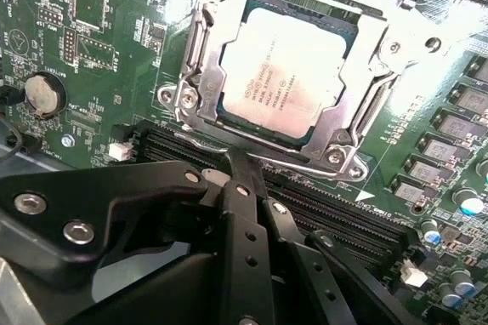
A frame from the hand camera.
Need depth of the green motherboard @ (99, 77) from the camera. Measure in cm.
16.9 centimeters.

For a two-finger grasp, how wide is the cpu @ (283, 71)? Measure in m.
0.049 meters.

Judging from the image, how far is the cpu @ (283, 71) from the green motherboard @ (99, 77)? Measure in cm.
9.3 centimeters.

